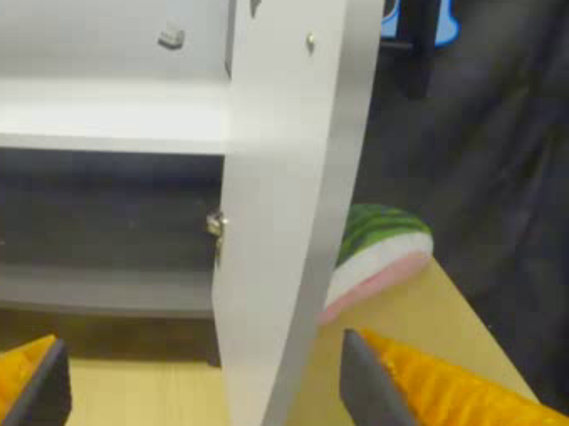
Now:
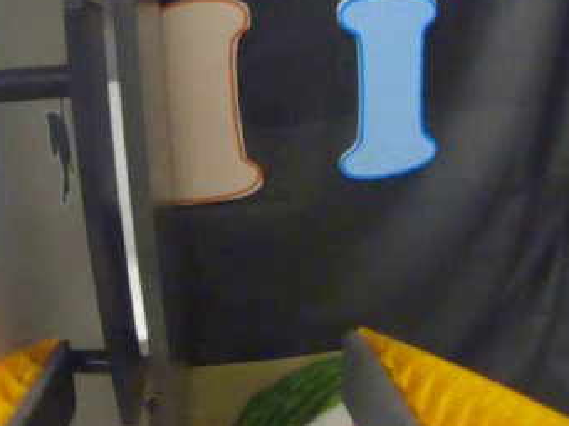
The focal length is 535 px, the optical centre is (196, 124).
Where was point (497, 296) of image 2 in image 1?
[492, 179]
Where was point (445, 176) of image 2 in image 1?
[462, 58]
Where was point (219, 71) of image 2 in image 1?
out of view
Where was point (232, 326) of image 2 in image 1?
hidden
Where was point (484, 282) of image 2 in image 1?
[478, 164]
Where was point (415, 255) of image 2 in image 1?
[424, 128]
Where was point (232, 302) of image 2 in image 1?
hidden
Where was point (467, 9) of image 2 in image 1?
out of view
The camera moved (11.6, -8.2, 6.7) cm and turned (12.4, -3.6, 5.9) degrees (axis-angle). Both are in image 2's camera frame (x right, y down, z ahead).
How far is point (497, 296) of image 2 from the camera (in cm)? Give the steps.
Same point in image 1: (492, 179)
Lens distortion: too large to triangulate
Estimated depth ≈ 76.3 cm
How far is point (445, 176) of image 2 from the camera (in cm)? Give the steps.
Same point in image 1: (462, 58)
Lens distortion: too large to triangulate
Estimated depth ≈ 72.1 cm
